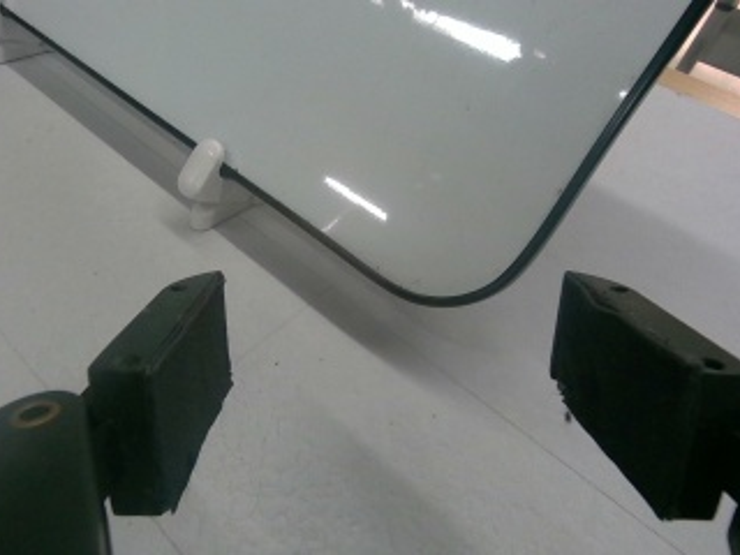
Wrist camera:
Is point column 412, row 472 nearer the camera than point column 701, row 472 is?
nope
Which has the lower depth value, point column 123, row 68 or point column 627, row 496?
point column 627, row 496
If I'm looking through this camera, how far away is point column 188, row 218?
202 millimeters
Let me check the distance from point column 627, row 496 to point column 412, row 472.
66 millimeters
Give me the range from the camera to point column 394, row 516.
140 millimeters
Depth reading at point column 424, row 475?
148 millimeters
